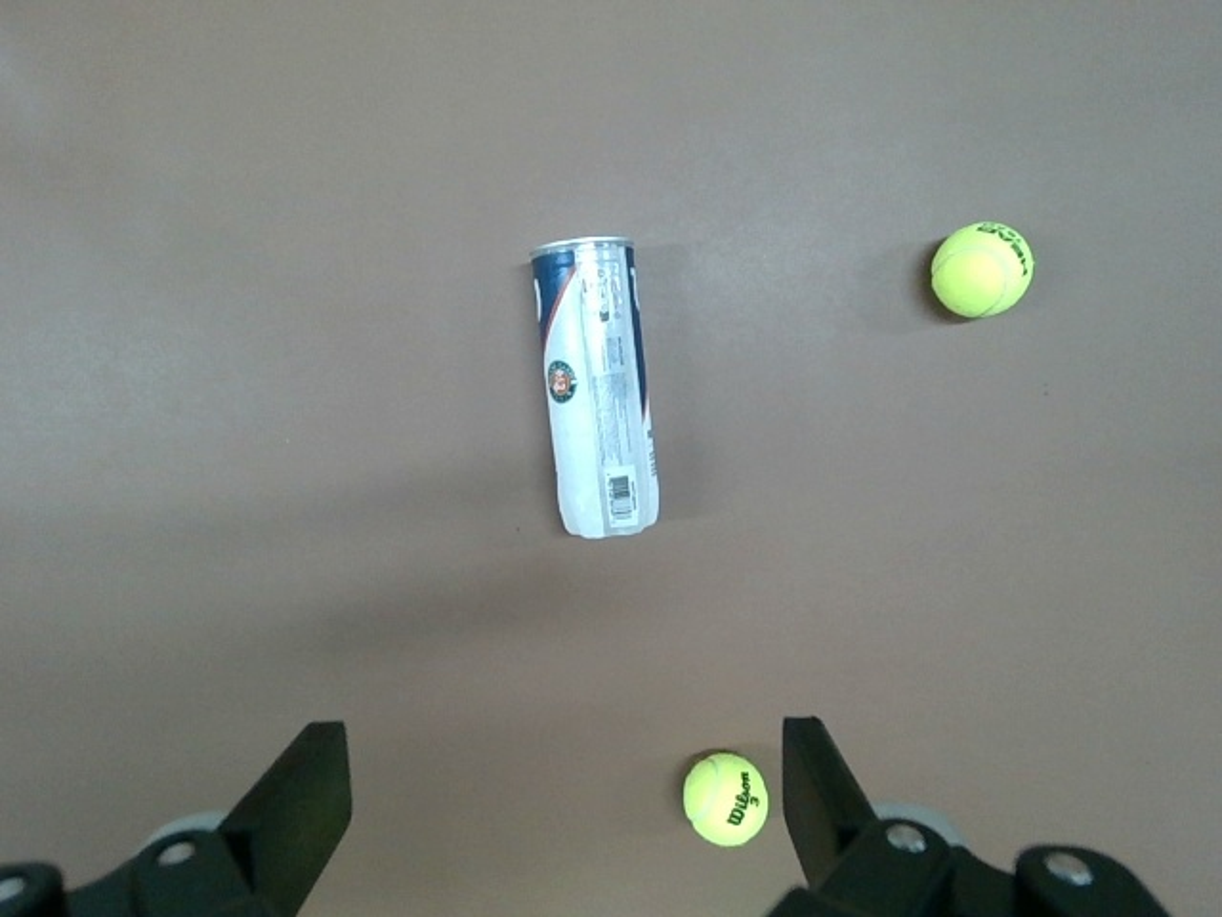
how far away is the tennis ball located at [982, 268] from the can located at [587, 306]
Round it. Say it as you would aloud.
twenty-seven centimetres
Teleop here, how wide is the can located at [587, 306] so I can set the jaws? Round it. Say it as you would aloud.
seven centimetres
What is the longest measurement of the can located at [587, 306]? Round it. Say it as you would aloud.
twenty centimetres
